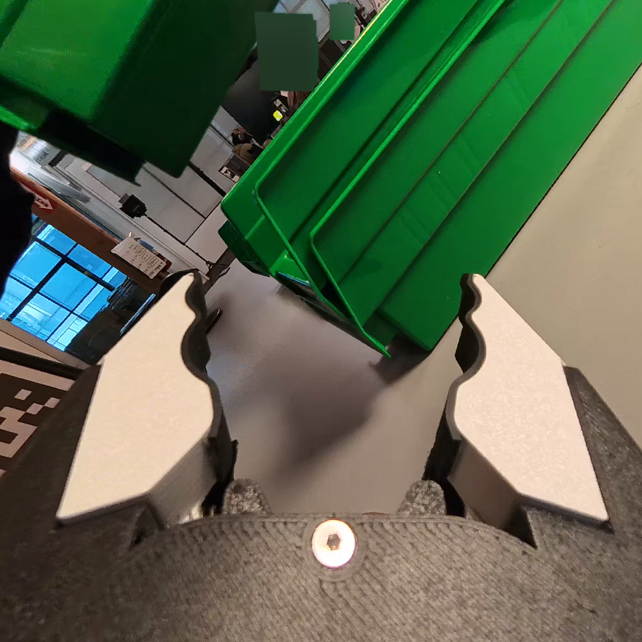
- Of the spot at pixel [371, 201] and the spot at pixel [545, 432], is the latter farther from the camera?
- no
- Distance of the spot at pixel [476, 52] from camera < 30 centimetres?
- yes
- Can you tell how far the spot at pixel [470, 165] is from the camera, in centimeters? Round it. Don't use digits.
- eighteen centimetres
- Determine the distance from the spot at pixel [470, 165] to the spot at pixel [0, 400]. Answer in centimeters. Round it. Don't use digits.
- eighty-seven centimetres
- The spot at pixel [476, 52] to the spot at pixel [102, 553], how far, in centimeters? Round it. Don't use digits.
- twenty-two centimetres
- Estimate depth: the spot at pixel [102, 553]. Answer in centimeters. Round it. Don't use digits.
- six centimetres
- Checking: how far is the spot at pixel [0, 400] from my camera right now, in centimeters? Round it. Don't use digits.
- sixty-nine centimetres
